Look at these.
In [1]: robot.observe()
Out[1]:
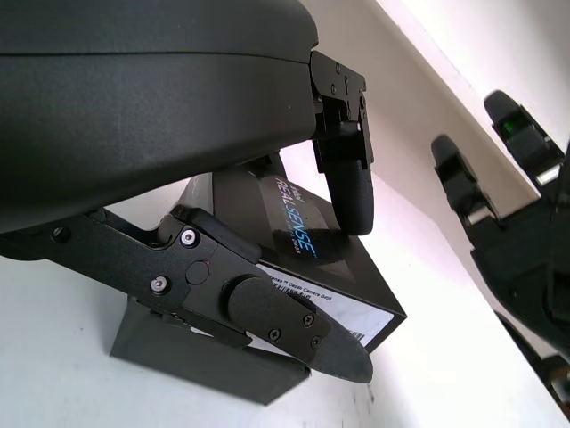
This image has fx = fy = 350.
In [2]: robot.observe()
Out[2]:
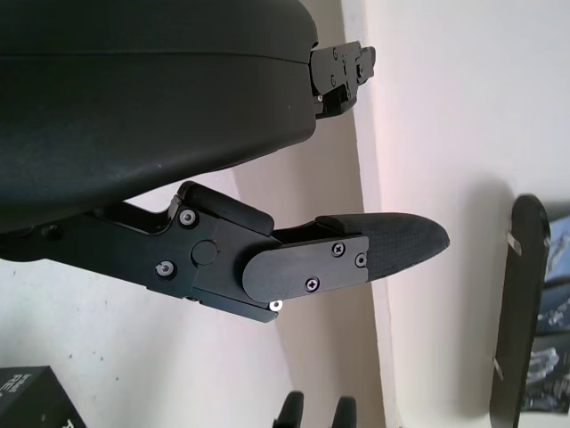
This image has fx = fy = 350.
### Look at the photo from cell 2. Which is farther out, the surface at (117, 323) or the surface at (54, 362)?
the surface at (117, 323)

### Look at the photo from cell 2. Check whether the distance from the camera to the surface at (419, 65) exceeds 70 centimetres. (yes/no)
no

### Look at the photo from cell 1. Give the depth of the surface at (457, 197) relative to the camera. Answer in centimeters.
37.9 centimetres

